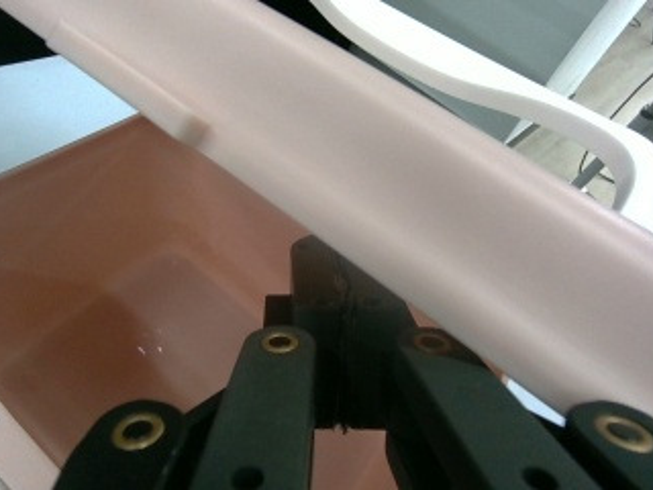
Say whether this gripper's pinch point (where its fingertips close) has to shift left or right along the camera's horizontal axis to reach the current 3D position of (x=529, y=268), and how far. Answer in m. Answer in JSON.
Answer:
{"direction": "right", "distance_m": 0.031}

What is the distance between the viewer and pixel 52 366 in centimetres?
25.5

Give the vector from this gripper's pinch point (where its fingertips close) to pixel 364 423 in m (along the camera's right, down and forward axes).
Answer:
(0.007, 0.025, -0.035)

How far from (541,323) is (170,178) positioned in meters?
0.243

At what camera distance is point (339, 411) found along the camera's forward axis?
0.257ft

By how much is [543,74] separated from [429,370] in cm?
174.3

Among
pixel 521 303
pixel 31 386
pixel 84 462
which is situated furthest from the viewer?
pixel 31 386

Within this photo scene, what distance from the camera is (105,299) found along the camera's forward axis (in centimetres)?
29.0

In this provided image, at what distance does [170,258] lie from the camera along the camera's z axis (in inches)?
12.68

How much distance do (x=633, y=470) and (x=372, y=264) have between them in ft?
0.135

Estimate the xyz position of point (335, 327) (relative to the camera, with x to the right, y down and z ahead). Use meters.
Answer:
(0.002, 0.015, 0.081)

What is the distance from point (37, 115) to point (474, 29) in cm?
157.4

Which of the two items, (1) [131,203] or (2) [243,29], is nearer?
(2) [243,29]

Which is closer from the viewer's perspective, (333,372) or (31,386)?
(333,372)

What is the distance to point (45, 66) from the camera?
1.371 ft

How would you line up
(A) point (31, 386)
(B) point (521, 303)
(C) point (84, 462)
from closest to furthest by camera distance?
(C) point (84, 462) < (B) point (521, 303) < (A) point (31, 386)

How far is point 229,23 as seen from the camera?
8.0cm

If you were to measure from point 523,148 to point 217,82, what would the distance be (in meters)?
2.039

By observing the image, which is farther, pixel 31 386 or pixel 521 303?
pixel 31 386

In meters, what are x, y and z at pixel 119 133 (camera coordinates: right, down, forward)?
(-0.106, -0.057, 0.219)

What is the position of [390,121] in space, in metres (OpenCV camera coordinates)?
(0.010, -0.020, 0.075)

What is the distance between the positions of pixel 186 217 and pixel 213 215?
0.071 ft

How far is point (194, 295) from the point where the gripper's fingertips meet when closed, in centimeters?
22.2

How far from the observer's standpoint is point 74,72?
424mm

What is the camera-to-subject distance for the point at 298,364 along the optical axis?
6.6 centimetres

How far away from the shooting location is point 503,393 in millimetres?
62

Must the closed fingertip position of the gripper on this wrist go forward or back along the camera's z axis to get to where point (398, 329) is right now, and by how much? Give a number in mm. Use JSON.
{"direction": "back", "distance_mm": 33}
